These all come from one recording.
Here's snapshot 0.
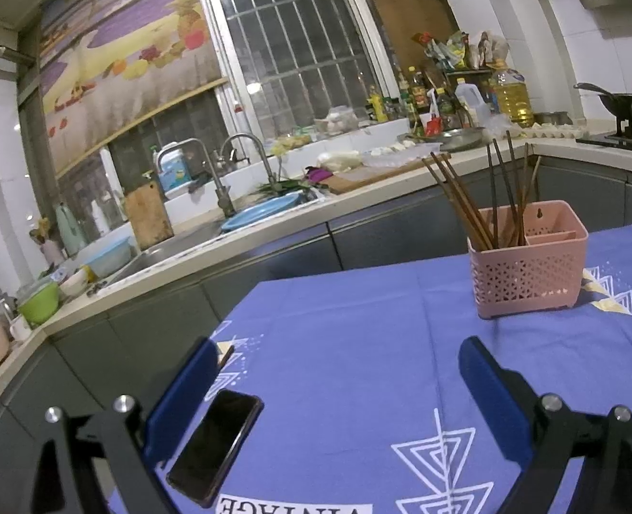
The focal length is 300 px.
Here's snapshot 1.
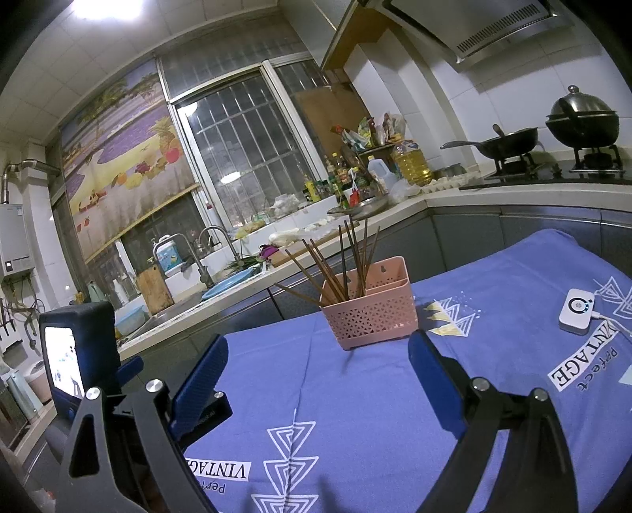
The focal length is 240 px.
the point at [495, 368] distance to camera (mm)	246
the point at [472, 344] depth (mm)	307
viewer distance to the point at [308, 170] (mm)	1480
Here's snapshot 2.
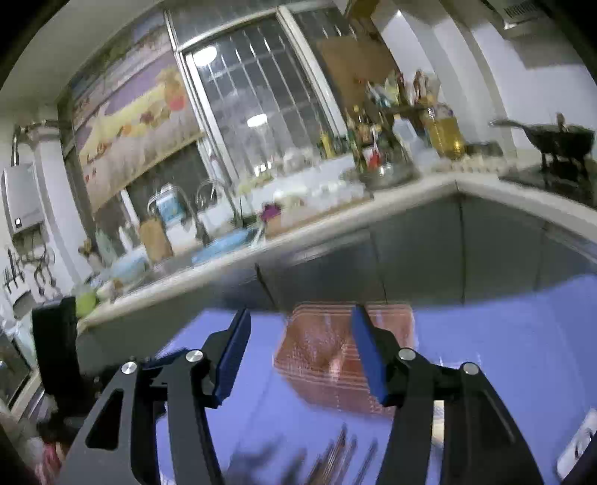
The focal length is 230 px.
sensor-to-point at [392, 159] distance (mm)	936
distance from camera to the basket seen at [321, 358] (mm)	304
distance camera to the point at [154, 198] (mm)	1112
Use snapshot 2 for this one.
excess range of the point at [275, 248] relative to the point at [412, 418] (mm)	639
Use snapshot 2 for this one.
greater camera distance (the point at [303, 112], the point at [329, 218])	point at [303, 112]
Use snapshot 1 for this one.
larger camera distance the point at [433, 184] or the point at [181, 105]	point at [181, 105]
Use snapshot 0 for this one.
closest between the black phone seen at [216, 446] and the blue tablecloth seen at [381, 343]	black phone
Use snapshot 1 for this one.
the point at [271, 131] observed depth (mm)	1467
